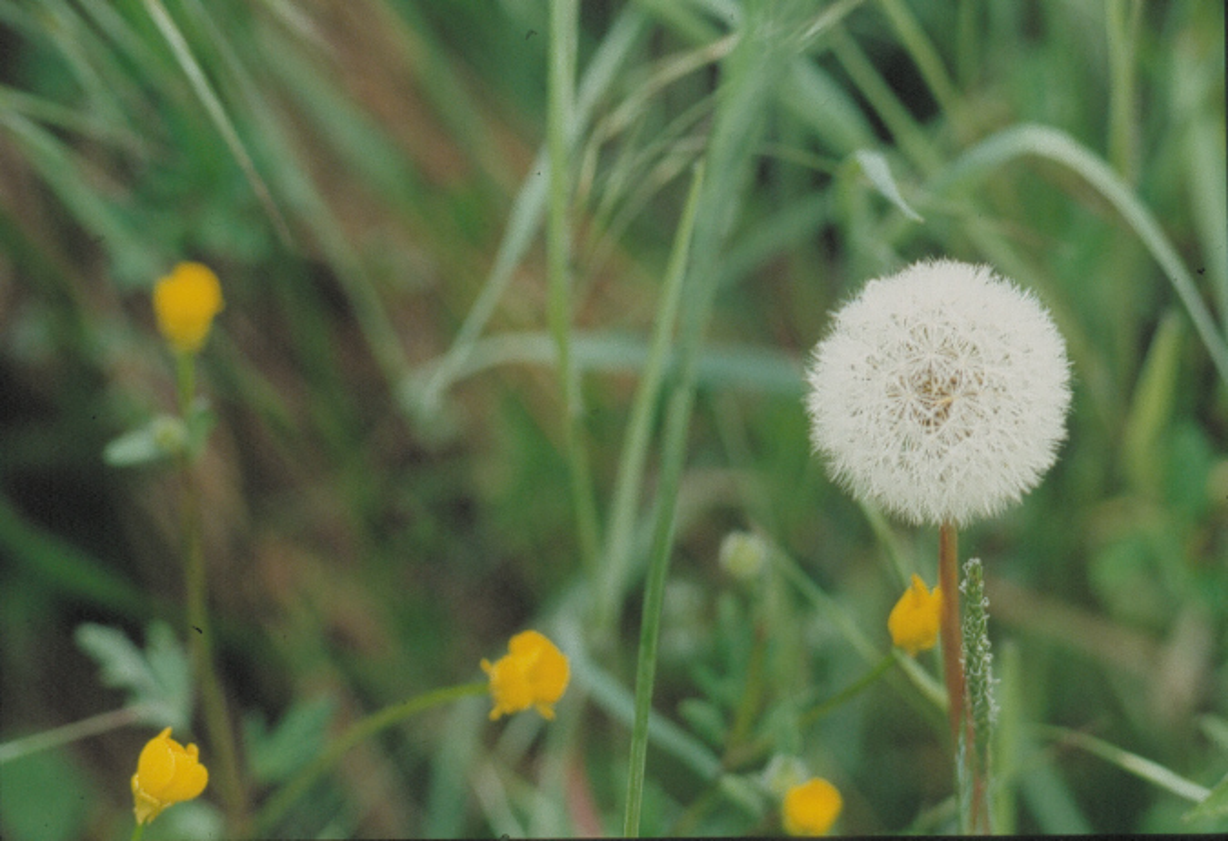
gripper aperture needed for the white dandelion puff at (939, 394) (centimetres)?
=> 4 centimetres or so.
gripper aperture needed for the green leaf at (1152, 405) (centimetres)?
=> 1 centimetre or so.
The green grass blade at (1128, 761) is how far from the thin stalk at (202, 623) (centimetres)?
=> 17 centimetres or so.
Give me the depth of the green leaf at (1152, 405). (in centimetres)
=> Approximately 35 centimetres.
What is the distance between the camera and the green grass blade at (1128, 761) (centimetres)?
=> That's 28 centimetres.
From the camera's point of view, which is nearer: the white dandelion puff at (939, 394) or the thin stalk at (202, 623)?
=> The white dandelion puff is closer.
